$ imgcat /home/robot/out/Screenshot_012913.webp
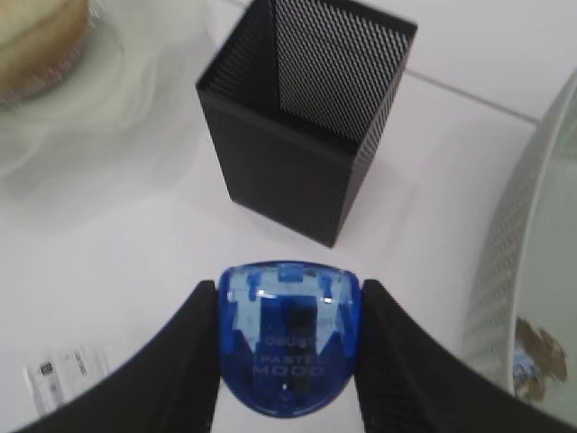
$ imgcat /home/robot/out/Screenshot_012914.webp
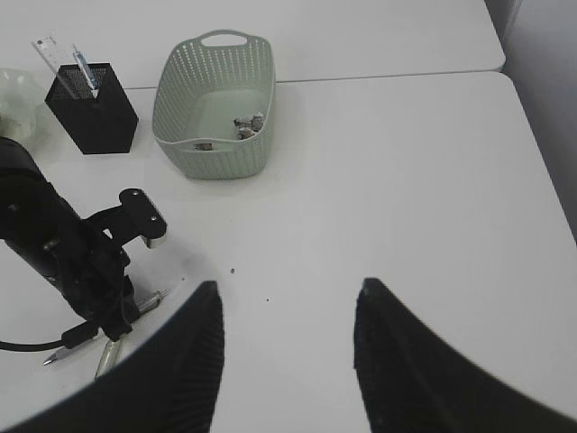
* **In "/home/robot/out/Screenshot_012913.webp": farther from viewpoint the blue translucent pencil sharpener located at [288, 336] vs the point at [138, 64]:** The point at [138, 64]
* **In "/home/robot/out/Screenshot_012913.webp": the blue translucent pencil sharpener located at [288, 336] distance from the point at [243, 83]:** 14.6 cm
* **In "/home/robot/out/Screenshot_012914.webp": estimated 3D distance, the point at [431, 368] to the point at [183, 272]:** 49.9 cm
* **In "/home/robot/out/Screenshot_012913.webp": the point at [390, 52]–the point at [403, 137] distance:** 10.0 cm
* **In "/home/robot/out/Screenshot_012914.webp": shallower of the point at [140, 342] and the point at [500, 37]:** The point at [140, 342]
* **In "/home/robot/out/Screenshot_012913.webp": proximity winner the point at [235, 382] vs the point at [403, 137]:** The point at [235, 382]
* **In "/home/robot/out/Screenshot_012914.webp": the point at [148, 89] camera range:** 74.0 cm
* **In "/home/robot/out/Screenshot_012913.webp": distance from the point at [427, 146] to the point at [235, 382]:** 22.4 cm
